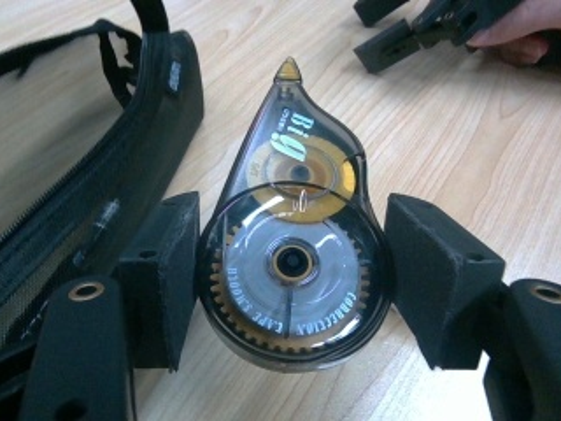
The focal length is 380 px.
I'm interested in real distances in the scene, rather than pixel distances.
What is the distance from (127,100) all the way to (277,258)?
20.0cm

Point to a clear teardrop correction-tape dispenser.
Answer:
[293, 255]

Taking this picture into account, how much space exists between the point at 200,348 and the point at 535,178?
0.708 feet

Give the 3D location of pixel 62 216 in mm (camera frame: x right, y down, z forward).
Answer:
(-70, 2, 118)

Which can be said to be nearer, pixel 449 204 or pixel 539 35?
pixel 449 204

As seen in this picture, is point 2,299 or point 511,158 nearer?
point 2,299

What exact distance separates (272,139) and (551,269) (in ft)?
0.564

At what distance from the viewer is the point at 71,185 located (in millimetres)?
119

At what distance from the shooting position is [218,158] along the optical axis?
0.770 feet

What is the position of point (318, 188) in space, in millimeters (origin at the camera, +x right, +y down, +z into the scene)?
(10, -6, 101)

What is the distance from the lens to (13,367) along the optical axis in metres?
0.063

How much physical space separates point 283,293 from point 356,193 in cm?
3.5

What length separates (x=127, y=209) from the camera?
153 mm

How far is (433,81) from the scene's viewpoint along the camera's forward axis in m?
0.288

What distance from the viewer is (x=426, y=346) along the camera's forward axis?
0.086 m

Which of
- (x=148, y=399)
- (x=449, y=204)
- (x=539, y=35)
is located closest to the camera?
(x=148, y=399)

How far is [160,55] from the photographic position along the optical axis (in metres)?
0.175

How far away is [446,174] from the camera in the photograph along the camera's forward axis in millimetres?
235
